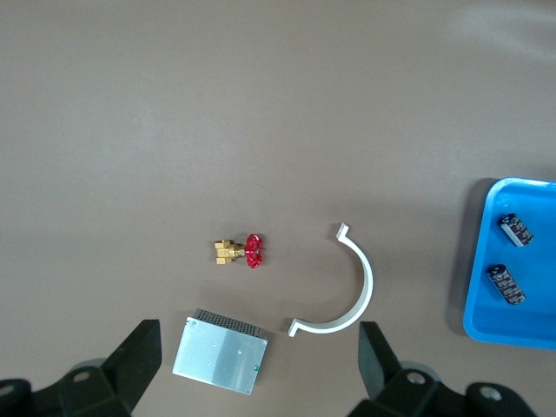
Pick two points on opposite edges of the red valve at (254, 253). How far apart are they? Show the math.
Actual span ≈ 5.1 cm
Edges: (254, 234), (254, 268)
Span in pixels = 268 - 234 = 34 px
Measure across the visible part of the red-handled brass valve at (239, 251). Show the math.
Actual span ≈ 7.3 cm
Edges: (216, 255), (263, 249)
Span in pixels = √((263 - 216)² + (255 - 249)²) = 47 px
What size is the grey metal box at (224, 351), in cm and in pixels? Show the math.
Actual span ≈ 12.8 cm
Edges: (182, 339), (261, 363)
Span in pixels = √((261 - 182)² + (363 - 339)²) = 83 px
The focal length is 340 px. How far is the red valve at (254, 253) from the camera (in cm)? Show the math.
Distance from the camera = focal length × actual span / span in pixels = 340 × 5.1 / 34 = 51.0 cm
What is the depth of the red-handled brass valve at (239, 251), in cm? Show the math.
Distance from the camera = focal length × actual span / span in pixels = 340 × 7.3 / 47 = 52.8 cm
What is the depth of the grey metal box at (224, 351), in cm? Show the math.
Distance from the camera = focal length × actual span / span in pixels = 340 × 12.8 / 83 = 52.4 cm
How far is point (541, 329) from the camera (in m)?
0.550
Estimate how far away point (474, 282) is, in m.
0.517
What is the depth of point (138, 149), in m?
0.524
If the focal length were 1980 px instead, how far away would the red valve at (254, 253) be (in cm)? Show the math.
Distance from the camera = focal length × actual span / span in pixels = 1980 × 5.1 / 34 = 297.0 cm
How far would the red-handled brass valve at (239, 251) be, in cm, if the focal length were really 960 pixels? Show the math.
Distance from the camera = focal length × actual span / span in pixels = 960 × 7.3 / 47 = 149.1 cm
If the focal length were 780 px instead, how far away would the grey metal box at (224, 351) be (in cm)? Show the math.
Distance from the camera = focal length × actual span / span in pixels = 780 × 12.8 / 83 = 120.3 cm
